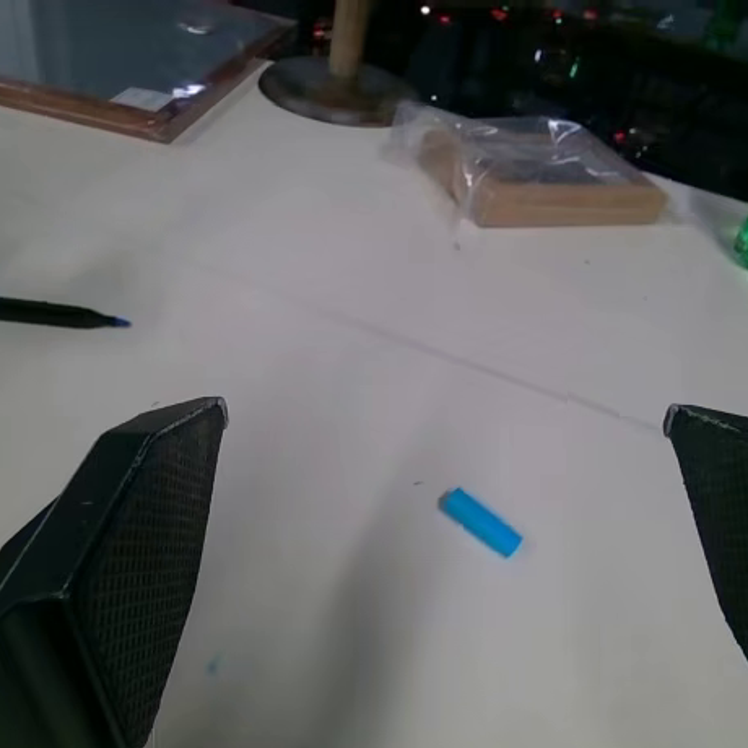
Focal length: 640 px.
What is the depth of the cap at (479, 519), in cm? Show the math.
Actual size ~ 3.5 cm
Opposite edges: (445, 493), (518, 550)
Size in pixels = sqrt((518 - 445)**2 + (550 - 493)**2) = 93 px
Distance = focal length * actual size / size in pixels = 640 * 3.5 / 93 = 24.1 cm
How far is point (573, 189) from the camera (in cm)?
48.7
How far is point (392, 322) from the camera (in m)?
0.36
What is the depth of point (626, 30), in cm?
87.5
